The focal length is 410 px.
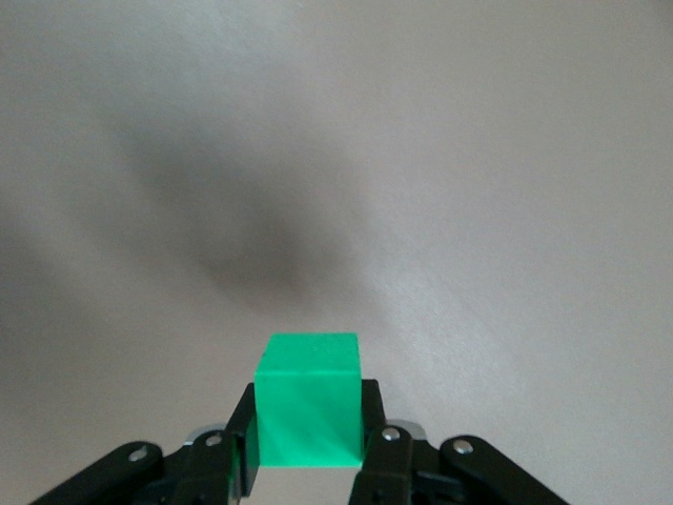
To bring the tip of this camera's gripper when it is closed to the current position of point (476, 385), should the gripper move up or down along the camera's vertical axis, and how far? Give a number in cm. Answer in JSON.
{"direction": "down", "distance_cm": 2.2}

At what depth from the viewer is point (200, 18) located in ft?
0.78

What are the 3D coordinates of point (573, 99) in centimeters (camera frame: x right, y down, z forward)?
(14.2, -9.4, 24.4)

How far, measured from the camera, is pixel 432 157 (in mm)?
245

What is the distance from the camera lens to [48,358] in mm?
247

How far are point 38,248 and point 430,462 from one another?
25.3cm

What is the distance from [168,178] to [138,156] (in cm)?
2.2

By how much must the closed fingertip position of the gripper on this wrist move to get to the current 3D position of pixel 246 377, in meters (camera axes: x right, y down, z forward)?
(-0.046, 0.016, 0.087)

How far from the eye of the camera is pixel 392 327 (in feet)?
0.82

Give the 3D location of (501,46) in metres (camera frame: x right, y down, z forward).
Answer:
(0.097, -0.124, 0.241)

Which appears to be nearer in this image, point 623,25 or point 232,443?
point 232,443

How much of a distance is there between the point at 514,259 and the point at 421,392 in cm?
10.1

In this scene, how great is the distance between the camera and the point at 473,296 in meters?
0.25

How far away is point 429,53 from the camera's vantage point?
24.1cm

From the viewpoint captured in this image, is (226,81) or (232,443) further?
(226,81)

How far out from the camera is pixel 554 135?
245 millimetres

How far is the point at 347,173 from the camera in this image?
0.24m

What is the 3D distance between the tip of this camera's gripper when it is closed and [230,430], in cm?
4.8

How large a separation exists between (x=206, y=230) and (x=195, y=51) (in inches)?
4.18

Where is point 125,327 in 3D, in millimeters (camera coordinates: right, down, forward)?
(-130, 45, 247)

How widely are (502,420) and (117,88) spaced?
31.0 cm

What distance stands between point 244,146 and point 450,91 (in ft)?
0.42

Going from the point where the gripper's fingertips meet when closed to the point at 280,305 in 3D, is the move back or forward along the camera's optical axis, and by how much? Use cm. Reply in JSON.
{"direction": "forward", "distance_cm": 8.4}

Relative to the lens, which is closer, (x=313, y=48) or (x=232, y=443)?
(x=232, y=443)

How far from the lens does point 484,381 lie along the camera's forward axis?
253mm
